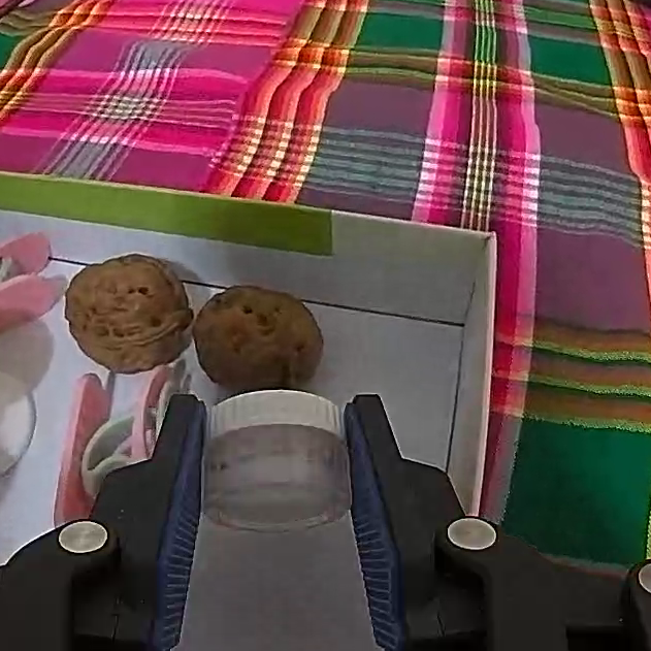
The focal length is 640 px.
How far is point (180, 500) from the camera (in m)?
0.09
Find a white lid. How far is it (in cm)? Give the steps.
Position in the image: (281, 403)
Opposite edges: (210, 416), (339, 413)
Size in the image = √((339 − 210)² + (416 − 413)²) = 129 px
True size ≈ 2.3 cm
Depth = focal length × true size ÷ size in the image = 640 × 2.3 ÷ 129 = 11.4 cm
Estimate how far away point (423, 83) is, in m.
0.23
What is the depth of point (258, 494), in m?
0.10
